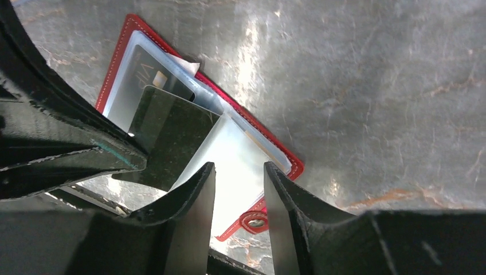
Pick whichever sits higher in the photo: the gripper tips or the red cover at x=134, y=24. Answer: The red cover at x=134, y=24
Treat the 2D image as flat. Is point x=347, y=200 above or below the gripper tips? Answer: Below
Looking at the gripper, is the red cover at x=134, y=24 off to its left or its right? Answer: Left
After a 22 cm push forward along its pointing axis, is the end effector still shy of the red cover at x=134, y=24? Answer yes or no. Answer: No
